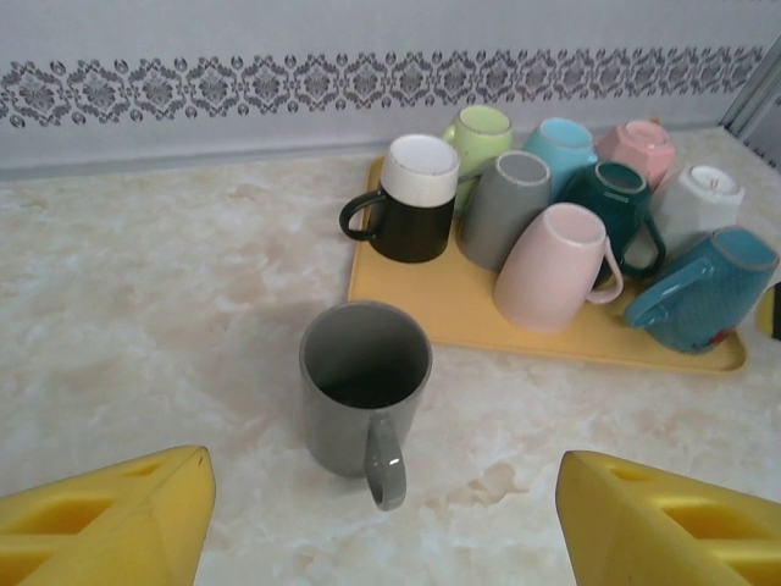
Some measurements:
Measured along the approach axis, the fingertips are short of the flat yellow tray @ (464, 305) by 13.6 inches.
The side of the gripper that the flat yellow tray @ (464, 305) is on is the right.
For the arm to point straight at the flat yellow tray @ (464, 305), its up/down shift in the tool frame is 5.5 inches down.
